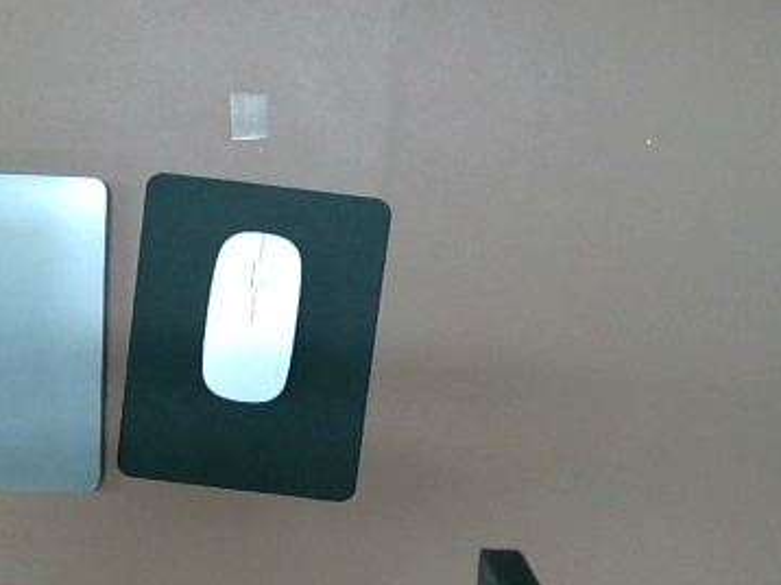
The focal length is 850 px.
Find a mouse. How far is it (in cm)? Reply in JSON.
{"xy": [256, 284], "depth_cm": 56.5}
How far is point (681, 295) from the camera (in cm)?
56.8
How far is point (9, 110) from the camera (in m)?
0.558
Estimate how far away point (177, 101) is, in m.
0.558
